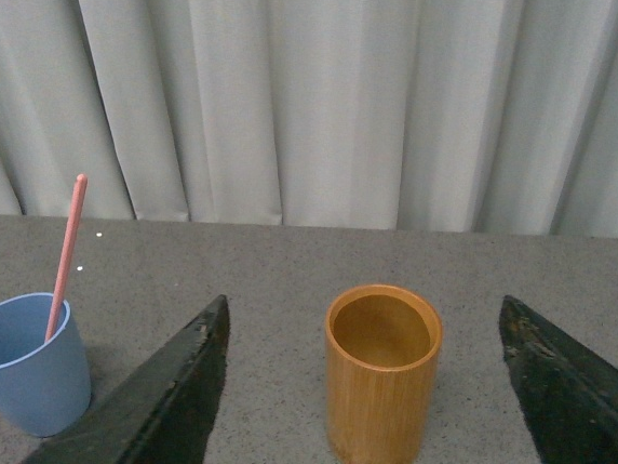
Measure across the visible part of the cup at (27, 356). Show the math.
Actual size ≈ 11.9 cm
Edges: (15, 297), (44, 436)
Size in pixels = √((44 - 15)² + (436 - 297)²) = 142 px
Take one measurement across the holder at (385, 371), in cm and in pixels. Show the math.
Actual size ≈ 8.3 cm
Edges: (326, 374), (434, 374)
Size in pixels = 434 - 326 = 108 px
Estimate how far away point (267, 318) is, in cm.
48.0
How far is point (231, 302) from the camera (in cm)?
50.3
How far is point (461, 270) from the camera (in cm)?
54.9
